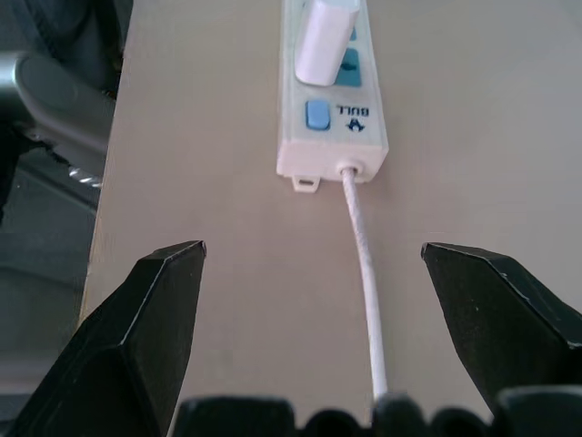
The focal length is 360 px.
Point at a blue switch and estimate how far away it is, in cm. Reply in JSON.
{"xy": [316, 108], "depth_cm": 19.7}
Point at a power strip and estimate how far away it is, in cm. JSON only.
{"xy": [332, 127], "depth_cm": 19.6}
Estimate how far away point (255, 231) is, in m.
0.211
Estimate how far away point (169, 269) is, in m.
0.074
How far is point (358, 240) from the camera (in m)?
0.192
